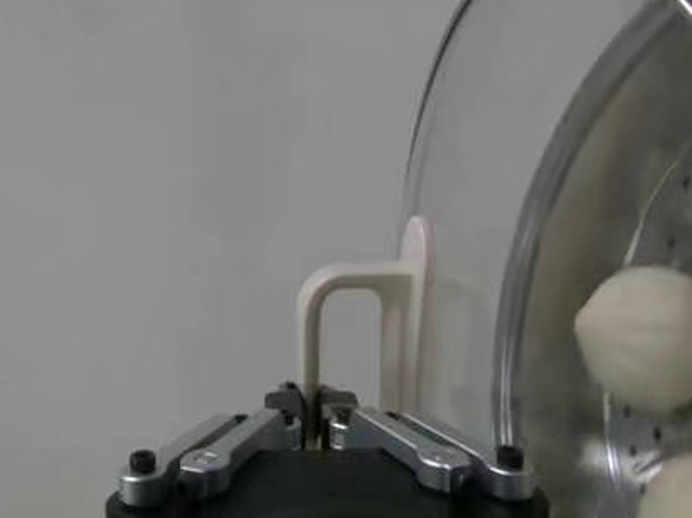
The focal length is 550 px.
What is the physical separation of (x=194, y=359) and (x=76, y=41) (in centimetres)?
33.2

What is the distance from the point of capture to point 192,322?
0.53 m

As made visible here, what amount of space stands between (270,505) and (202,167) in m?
0.43

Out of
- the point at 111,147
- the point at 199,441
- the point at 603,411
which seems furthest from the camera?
the point at 111,147

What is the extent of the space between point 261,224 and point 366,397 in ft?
0.65

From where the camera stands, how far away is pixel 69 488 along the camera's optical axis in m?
0.52

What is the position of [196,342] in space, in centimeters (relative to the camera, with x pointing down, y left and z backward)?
(8.2, 14.8, -53.0)

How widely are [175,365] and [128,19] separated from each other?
1.121 feet

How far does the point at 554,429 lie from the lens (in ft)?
1.18

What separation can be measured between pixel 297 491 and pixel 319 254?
0.40 m

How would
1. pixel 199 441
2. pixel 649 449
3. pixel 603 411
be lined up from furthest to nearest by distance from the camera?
pixel 603 411, pixel 649 449, pixel 199 441

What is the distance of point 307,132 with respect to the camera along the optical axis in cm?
53.4

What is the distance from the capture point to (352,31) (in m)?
0.54

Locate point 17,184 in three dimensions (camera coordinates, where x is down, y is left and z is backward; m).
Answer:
(-0.074, 0.325, -0.512)

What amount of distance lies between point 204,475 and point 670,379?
0.816 feet

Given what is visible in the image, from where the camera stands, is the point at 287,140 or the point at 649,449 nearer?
the point at 649,449

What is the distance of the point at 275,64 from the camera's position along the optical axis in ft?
1.74

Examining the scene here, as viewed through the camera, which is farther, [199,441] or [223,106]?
[223,106]

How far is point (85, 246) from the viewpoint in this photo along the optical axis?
0.52m

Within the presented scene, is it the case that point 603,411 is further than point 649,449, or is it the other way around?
point 603,411

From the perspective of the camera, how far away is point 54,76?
0.51 m

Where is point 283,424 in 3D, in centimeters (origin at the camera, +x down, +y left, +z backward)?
(6.0, 2.3, -19.9)

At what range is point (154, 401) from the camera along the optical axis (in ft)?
1.73
